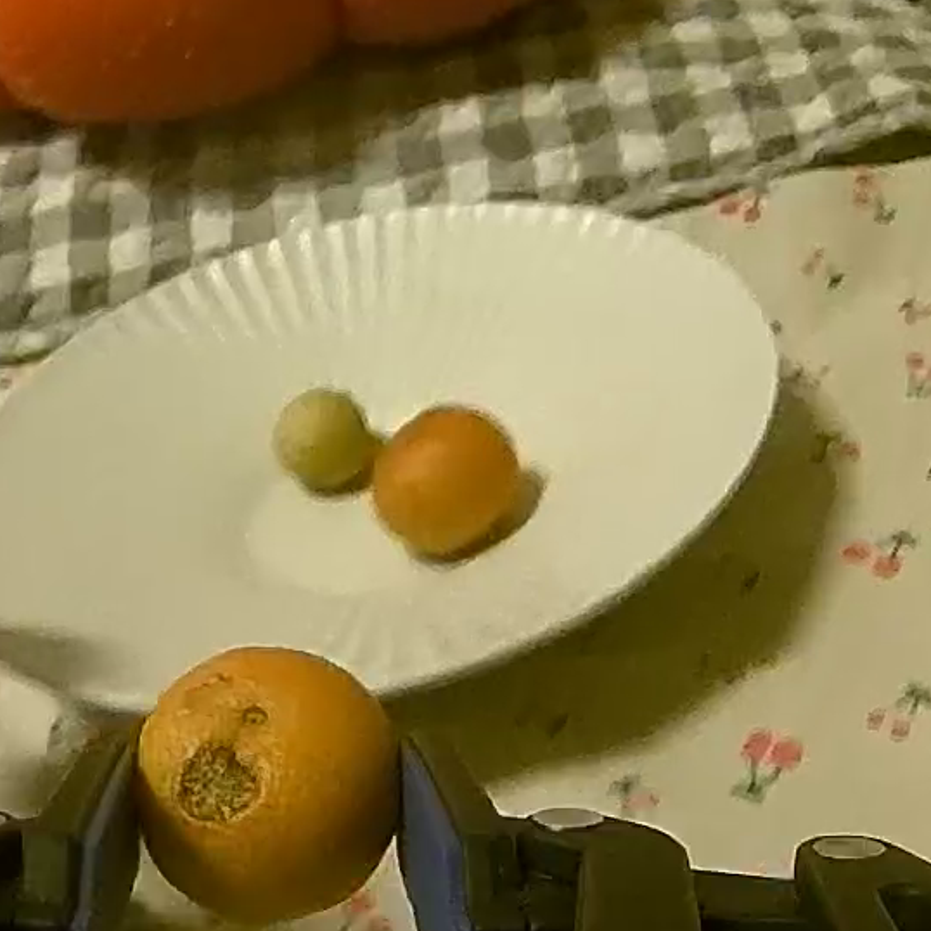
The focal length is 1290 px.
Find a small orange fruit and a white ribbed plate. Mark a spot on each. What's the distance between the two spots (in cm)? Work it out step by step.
Small orange fruit: at (263, 760), depth ≈ 12.6 cm
White ribbed plate: at (128, 526), depth ≈ 34.1 cm
Difference across the image ≈ 3.9 cm
Depth difference = 34.1 - 12.6 = 21.5 cm
Straight-line distance = √(difference across the image² + depth difference²) = √(3.9² + 21.5²) = 21.9 cm
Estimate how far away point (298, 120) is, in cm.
47.1
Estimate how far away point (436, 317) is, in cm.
37.9
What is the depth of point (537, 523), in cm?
30.3
